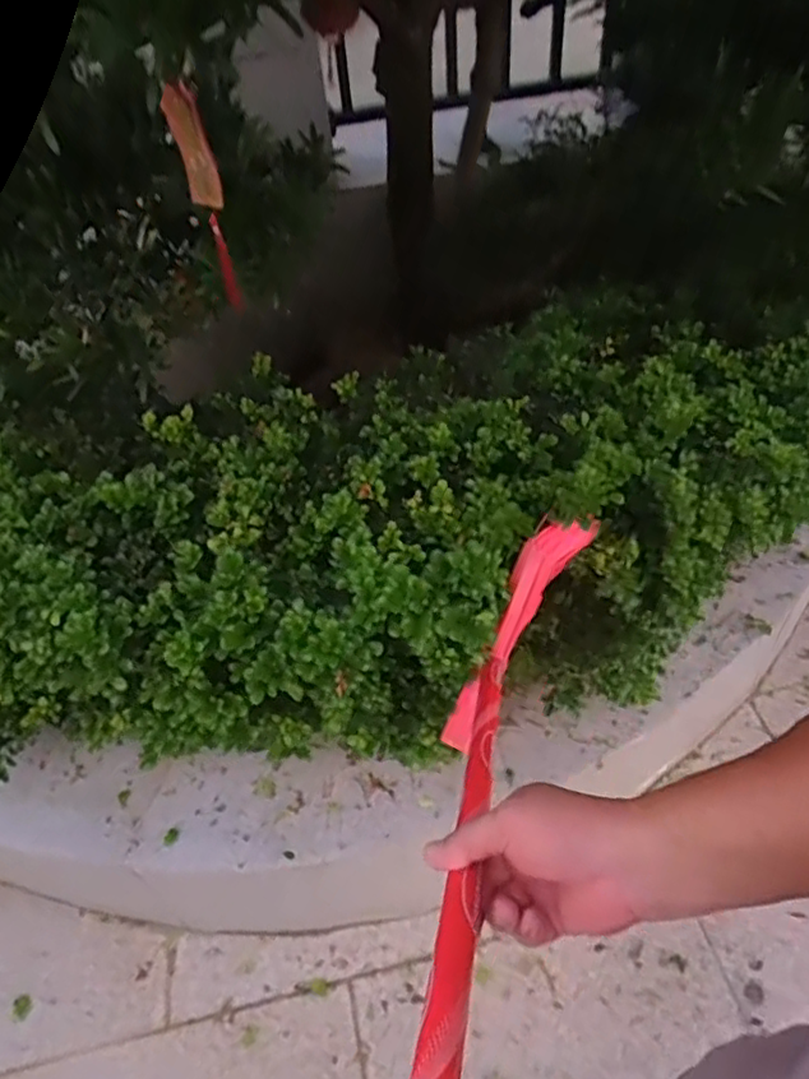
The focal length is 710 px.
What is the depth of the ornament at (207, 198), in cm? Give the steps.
Edge pixels: (167, 82), (242, 307)
Real span ≈ 18.7 cm
Span in the image = sqrt((242 - 167)^2 + (307 - 82)^2) = 237 px
Depth = focal length * real span / span in the image = 710 * 18.7 / 237 = 56.0 cm
